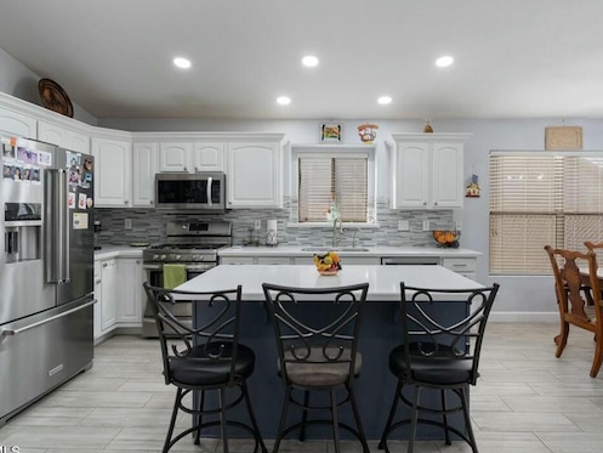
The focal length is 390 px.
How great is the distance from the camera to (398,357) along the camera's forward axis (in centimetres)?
191

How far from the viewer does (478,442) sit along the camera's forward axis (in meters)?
2.21

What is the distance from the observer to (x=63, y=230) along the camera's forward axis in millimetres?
2826

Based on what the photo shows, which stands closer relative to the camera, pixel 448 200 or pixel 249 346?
pixel 249 346

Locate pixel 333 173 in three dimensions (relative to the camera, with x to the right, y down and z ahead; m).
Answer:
(0.41, -0.68, 4.87)

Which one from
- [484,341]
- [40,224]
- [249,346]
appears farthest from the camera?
[484,341]

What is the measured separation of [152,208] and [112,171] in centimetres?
58

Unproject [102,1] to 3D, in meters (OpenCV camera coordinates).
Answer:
(-1.51, -1.71, 2.98)

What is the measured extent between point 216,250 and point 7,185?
201cm

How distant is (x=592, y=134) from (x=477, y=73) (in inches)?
82.2

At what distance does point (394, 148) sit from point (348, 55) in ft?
4.35

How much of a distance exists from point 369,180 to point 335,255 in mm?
2501

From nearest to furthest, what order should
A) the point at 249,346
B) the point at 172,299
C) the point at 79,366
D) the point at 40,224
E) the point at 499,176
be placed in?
the point at 172,299
the point at 249,346
the point at 40,224
the point at 79,366
the point at 499,176

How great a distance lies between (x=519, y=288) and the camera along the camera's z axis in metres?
4.68

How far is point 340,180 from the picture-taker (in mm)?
4868

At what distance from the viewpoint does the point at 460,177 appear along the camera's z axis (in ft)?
14.3

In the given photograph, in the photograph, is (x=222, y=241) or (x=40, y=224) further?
(x=222, y=241)

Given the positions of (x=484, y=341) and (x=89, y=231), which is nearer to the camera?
(x=89, y=231)

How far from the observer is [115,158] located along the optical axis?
444 centimetres

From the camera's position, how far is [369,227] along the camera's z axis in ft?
15.7

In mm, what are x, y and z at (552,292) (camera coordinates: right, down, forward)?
(3110, 808, 4660)

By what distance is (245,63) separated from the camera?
3701mm

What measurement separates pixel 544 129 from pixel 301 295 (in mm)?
4240
